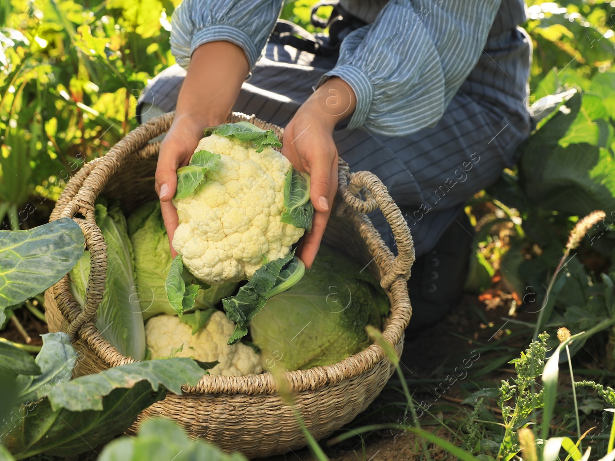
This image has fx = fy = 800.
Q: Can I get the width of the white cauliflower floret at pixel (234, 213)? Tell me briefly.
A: 164 millimetres
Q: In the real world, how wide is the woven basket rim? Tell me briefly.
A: roughly 404 millimetres
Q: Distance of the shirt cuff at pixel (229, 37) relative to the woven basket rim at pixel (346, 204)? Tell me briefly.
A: Roughly 250 millimetres in a straight line.
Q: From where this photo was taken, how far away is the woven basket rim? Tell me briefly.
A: About 958 millimetres from the camera.
